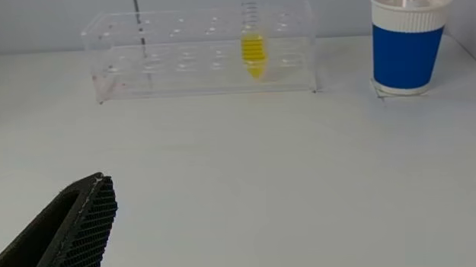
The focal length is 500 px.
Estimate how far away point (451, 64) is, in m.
0.574
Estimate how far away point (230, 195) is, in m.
0.384
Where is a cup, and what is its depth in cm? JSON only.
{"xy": [409, 26], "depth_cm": 46.0}
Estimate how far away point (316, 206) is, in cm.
36.9
